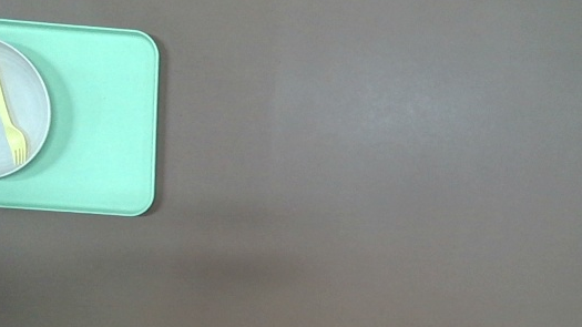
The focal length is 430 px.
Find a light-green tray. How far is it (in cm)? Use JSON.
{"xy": [94, 165], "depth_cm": 62.3}
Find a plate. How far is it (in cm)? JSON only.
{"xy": [22, 83], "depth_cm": 60.6}
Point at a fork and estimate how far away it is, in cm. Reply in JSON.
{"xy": [16, 138], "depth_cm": 61.0}
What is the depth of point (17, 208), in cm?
62.8
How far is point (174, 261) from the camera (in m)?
0.642
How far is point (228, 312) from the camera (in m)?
0.651
